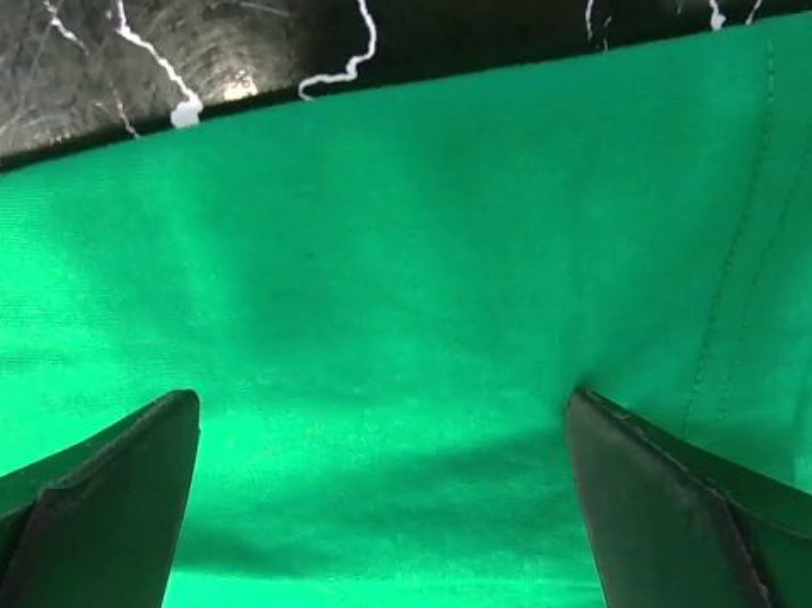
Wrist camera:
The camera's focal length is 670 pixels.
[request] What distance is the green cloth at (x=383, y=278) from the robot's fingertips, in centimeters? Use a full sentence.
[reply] The separation between the fingertips and the green cloth measures 3.0 cm.
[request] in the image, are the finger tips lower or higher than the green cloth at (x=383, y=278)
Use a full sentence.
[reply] The finger tips are lower in the image.
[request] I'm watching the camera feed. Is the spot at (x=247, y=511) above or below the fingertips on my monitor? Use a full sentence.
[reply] In the picture, the spot at (x=247, y=511) is below the fingertips.
